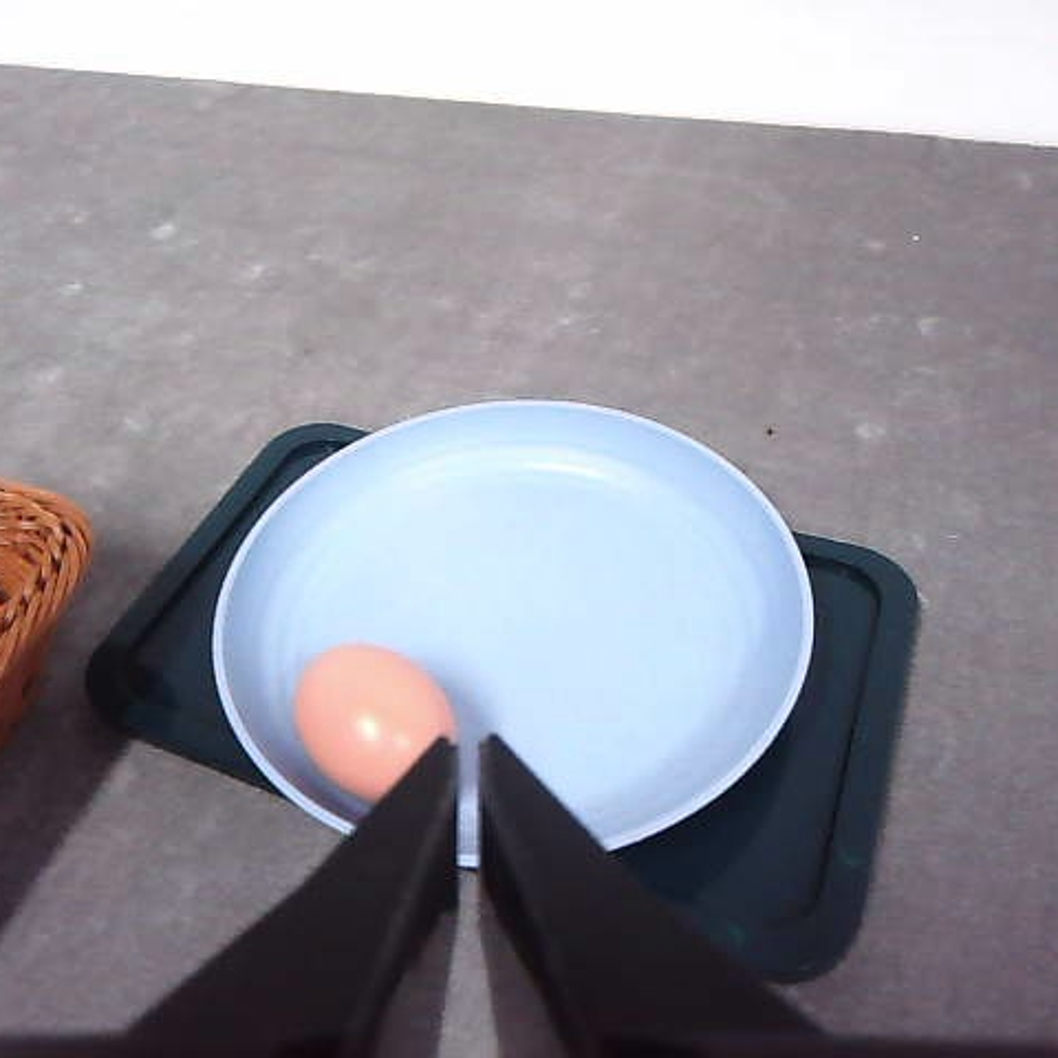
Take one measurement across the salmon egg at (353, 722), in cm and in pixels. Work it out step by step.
Actual span ≈ 4.2 cm
Opposite edges: (312, 755), (422, 668)
Span in pixels = √((422 - 312)² + (755 - 668)²) = 140 px
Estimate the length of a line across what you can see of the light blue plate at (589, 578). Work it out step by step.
Actual span ≈ 19.4 cm
Opposite edges: (219, 603), (809, 638)
Span in pixels = √((809 - 219)² + (638 - 603)²) = 591 px
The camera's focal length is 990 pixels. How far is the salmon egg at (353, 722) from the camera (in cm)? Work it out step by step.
Depth = focal length · actual span / span in pixels = 990 · 4.2 / 140 = 29.7 cm
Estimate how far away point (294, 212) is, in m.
0.595
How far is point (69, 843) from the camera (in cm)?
31.8
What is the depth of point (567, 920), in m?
0.079
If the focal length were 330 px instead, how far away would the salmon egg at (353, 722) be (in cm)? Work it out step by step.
Depth = focal length · actual span / span in pixels = 330 · 4.2 / 140 = 9.9 cm
